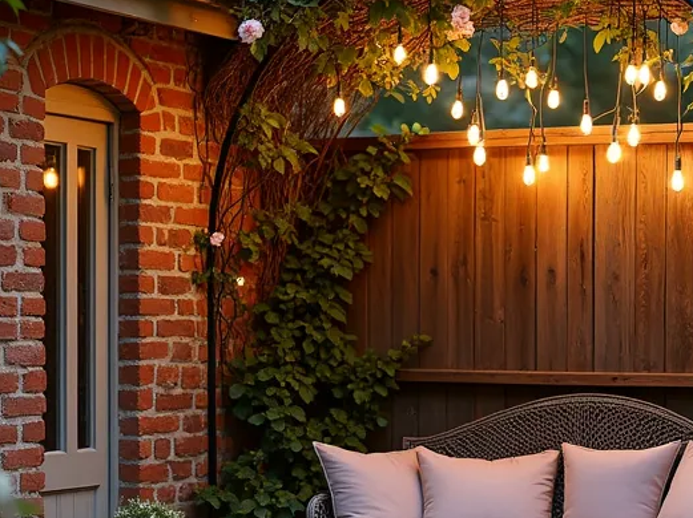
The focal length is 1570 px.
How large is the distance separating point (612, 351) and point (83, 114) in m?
2.27

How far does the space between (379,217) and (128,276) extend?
1369 millimetres

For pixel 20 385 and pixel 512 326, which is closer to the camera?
pixel 20 385

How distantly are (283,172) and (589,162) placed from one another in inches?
49.2

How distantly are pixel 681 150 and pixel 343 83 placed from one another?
1.42 m

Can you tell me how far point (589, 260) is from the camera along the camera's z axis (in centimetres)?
637

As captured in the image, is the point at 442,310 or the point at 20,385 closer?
the point at 20,385

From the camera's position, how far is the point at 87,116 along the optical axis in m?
5.79

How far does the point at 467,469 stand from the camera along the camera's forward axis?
6.09m

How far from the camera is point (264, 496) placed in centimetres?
614

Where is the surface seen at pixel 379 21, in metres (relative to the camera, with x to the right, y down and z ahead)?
(0.13, -0.89, 5.93)

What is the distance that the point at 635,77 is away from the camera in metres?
5.73

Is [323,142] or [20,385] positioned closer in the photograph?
[20,385]

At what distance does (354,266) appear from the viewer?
22.1ft

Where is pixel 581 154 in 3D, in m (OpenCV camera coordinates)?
(0.97, -0.43, 6.42)

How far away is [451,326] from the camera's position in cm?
667

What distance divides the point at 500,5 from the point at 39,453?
2.45m

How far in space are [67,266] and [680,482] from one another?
92.5 inches

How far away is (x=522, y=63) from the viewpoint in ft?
21.0

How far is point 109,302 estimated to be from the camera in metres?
5.88

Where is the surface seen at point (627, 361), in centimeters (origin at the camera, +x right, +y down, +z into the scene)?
(113, 41, 626)
